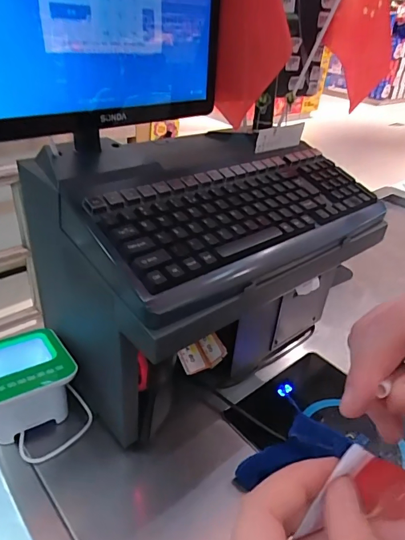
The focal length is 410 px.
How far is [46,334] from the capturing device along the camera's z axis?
52.6cm

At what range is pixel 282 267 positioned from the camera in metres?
0.426

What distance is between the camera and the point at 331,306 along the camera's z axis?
75.8 centimetres

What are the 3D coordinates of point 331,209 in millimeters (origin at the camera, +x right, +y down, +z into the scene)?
(156, -73, 492)

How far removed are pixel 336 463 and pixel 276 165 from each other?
42.9cm

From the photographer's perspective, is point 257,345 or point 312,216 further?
point 257,345

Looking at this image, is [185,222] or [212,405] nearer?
[185,222]

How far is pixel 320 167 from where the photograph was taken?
1.843ft

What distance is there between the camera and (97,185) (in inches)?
16.06

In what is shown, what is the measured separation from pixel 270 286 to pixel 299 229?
0.076 meters

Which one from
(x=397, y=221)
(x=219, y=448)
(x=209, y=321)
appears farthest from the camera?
(x=397, y=221)

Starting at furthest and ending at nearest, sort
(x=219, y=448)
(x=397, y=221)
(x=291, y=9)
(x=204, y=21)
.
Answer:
1. (x=397, y=221)
2. (x=291, y=9)
3. (x=219, y=448)
4. (x=204, y=21)

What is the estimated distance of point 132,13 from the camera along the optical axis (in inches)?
14.43

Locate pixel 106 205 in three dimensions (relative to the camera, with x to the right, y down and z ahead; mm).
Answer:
(-90, -61, 383)

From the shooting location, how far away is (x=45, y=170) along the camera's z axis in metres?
0.414

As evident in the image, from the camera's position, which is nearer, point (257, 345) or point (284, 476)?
point (284, 476)

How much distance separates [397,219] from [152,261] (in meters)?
0.985

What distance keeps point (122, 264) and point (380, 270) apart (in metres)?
0.705

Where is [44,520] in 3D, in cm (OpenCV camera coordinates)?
(-16.0, 25.3, 41.1)

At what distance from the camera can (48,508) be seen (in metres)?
0.421

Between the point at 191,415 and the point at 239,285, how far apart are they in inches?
9.34

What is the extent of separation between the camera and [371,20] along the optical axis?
569 mm

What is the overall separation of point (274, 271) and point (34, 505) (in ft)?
1.137
